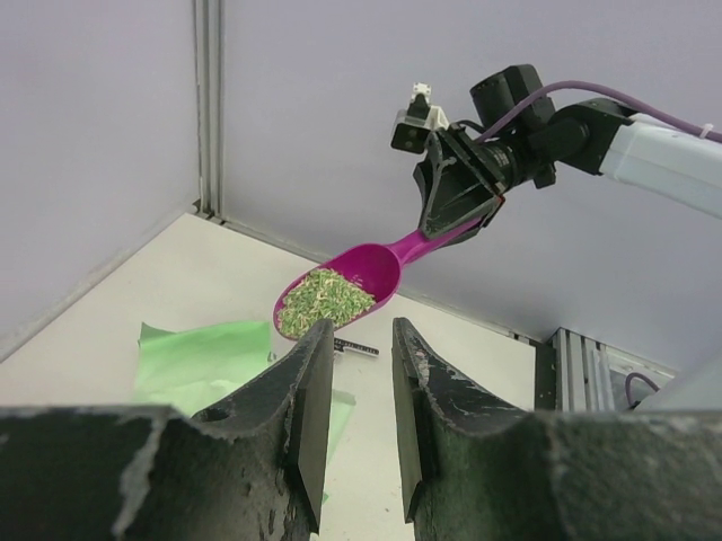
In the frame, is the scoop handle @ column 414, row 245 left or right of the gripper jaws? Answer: right
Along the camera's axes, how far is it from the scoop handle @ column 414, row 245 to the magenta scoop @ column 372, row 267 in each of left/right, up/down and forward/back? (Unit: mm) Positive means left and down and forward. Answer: (+38, +20, -5)
